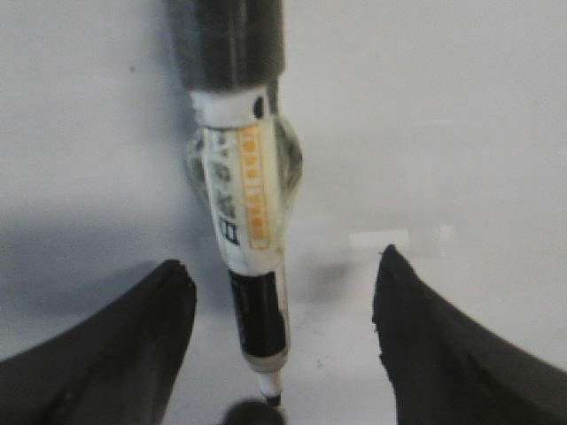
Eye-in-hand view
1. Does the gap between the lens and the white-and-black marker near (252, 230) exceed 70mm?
yes
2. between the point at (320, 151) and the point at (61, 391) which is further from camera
point at (320, 151)
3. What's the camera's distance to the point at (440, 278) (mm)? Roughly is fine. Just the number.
155
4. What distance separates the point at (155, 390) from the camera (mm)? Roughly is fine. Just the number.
99
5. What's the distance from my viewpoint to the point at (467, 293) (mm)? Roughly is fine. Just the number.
160
